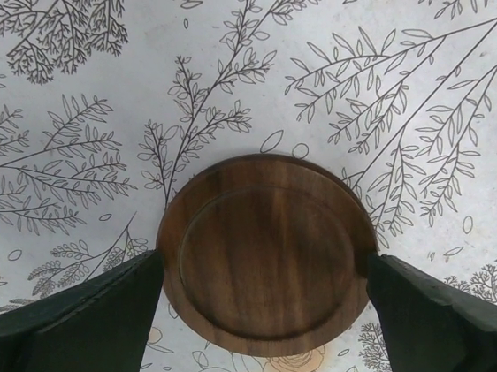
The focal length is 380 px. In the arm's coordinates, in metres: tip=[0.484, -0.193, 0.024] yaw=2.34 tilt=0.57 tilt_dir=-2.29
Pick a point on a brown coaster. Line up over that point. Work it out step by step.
Brown coaster: pixel (268, 238)
Where the gripper would land: (266, 262)
Offset right in the image: about 0.001 m
Offset up in the image: about 0.011 m
Image right, in the arm's axes = (cos(yaw), sin(yaw)) = (cos(2.34), sin(2.34)) = (-0.696, 0.718)
Image up, in the arm's axes = (-sin(yaw), cos(yaw)) = (-0.718, -0.696)
Move = offset right * image right + offset up * image up = 0.001 * (-0.696, 0.718) + 0.011 * (-0.718, -0.696) = (-0.009, -0.007) m
Goal = tip + move = (0.484, -0.193) + (-0.009, -0.007) = (0.475, -0.200) m
Distance to move = sqrt((-0.009)^2 + (-0.007)^2) = 0.011 m
Lined up before the move (within 0.02 m)? 0.011 < 0.02, so yes
